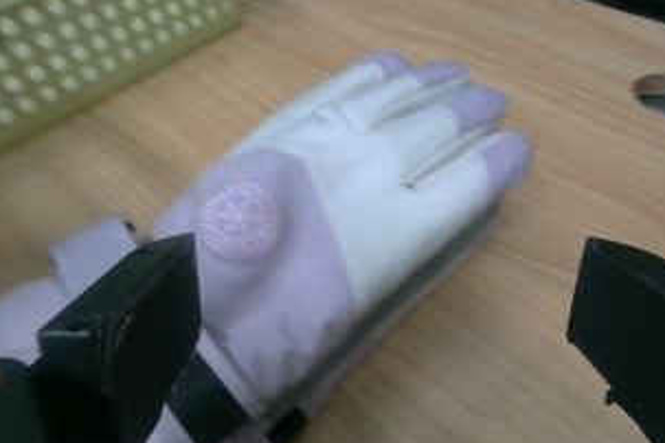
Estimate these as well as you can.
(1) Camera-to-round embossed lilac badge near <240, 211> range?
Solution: 16.5 centimeters
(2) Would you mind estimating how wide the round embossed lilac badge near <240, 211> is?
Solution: 2.8 centimeters
